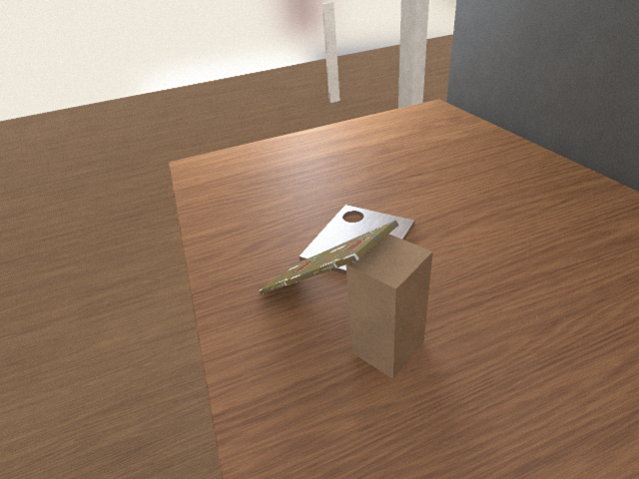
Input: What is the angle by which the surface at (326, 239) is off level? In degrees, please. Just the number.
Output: 0
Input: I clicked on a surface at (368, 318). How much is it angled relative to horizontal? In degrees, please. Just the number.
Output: 90
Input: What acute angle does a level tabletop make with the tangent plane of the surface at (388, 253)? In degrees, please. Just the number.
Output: 0
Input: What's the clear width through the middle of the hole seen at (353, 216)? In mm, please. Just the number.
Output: 36
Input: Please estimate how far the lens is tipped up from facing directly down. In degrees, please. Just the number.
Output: 53
